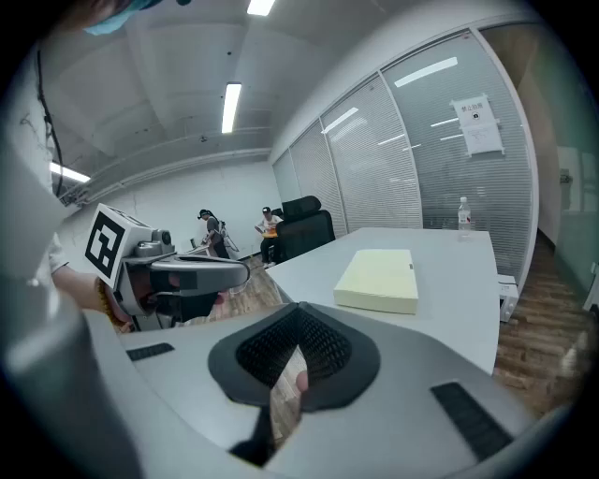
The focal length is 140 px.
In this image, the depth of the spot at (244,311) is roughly 5 ft.
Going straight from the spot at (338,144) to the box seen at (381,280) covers 7 ft.
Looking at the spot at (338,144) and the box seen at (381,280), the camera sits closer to the box seen at (381,280).
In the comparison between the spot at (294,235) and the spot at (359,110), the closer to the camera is the spot at (294,235).
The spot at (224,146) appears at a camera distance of 10 ft.
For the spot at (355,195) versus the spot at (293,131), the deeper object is the spot at (293,131).
